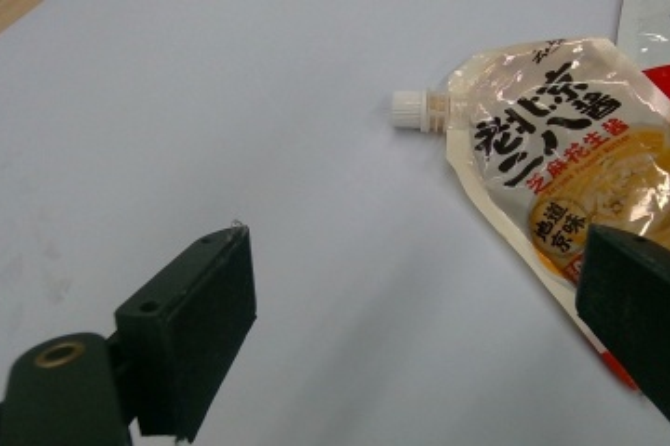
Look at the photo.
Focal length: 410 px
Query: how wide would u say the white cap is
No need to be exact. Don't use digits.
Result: Seventeen millimetres.
